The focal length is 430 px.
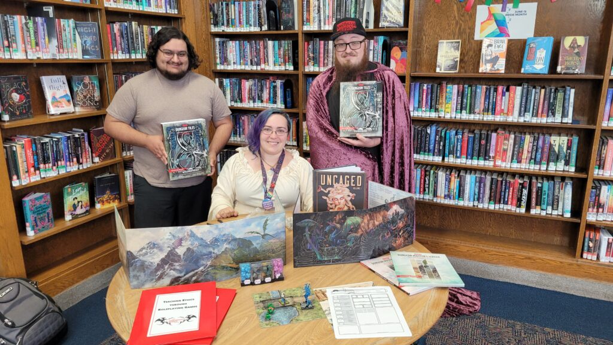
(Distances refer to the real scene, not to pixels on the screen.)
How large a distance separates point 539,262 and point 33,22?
12.5ft

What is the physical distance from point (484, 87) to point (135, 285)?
272 cm

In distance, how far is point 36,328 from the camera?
2.38 meters

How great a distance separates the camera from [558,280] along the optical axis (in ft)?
10.3

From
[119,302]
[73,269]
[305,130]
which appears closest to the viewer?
[119,302]

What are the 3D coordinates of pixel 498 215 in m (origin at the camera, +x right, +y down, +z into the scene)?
(1.58, 0.36, 3.57)

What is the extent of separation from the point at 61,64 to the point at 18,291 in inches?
62.4

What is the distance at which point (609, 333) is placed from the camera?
2.62 meters

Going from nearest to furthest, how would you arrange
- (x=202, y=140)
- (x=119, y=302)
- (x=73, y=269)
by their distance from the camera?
(x=119, y=302) → (x=202, y=140) → (x=73, y=269)

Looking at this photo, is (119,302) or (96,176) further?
(96,176)

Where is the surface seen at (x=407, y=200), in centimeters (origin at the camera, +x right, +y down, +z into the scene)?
(42, 12, 182)

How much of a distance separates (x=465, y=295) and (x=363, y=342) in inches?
71.3

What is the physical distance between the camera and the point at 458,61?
3.33m

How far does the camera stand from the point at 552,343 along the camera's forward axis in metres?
2.52

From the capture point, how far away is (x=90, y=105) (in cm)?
315

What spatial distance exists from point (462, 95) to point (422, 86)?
0.30 metres

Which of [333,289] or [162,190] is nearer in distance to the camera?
[333,289]

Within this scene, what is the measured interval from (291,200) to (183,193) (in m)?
0.77

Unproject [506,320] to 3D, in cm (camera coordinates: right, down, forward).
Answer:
(126, 93, 275)

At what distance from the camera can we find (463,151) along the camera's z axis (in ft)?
11.0

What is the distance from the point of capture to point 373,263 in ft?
5.84

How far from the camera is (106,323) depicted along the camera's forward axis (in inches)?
108
